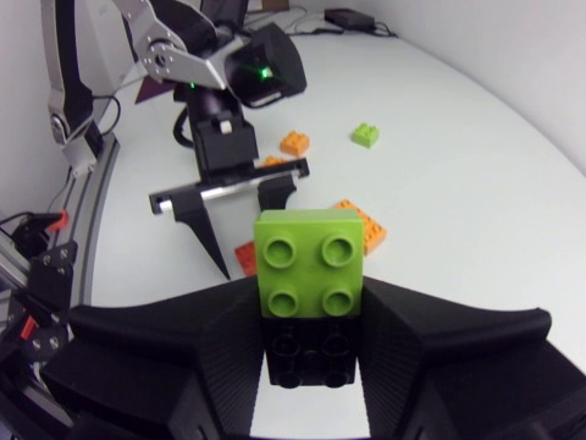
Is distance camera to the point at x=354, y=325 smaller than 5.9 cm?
no

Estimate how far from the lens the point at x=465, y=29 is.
approximately 51.2 cm

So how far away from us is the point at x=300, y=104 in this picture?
approximately 49.9 cm

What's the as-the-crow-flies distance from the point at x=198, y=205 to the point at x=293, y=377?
approximately 18.9 cm

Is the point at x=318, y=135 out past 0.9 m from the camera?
no

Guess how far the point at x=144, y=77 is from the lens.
approximately 74.4 cm

